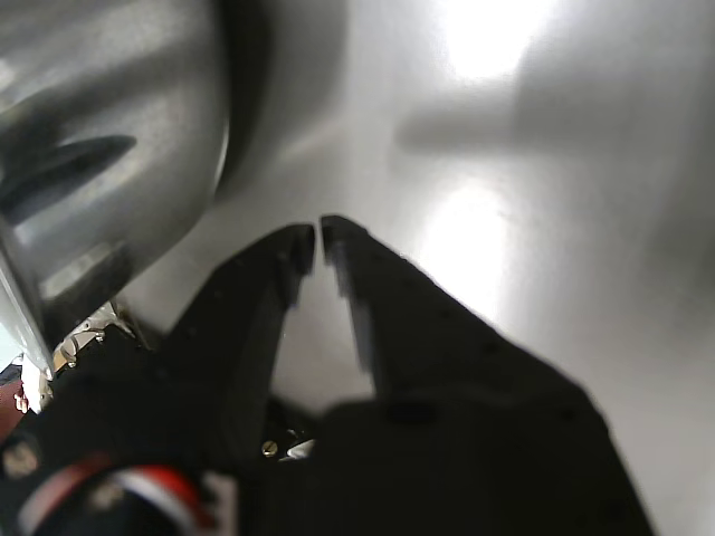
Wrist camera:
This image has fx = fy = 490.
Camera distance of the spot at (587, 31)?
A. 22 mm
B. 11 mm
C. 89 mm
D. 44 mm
C.
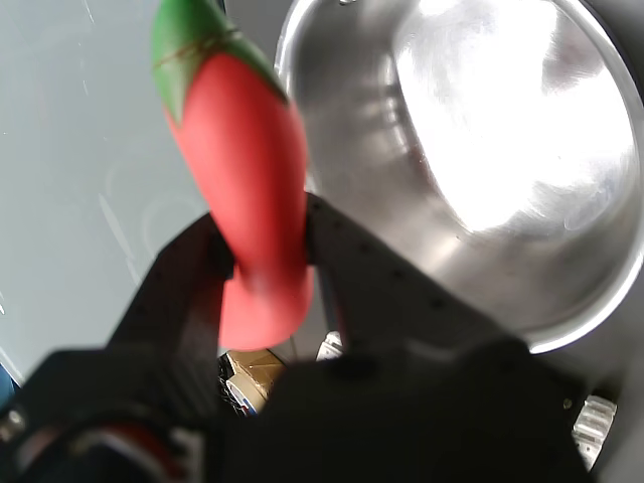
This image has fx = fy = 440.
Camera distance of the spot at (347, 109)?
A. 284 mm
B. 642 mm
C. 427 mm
A.
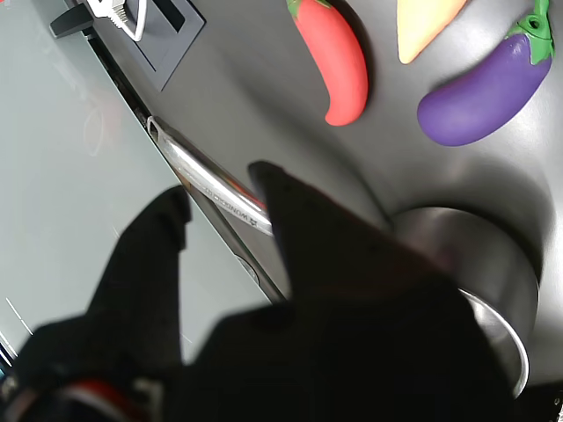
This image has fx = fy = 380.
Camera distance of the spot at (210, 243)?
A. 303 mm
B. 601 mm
B.
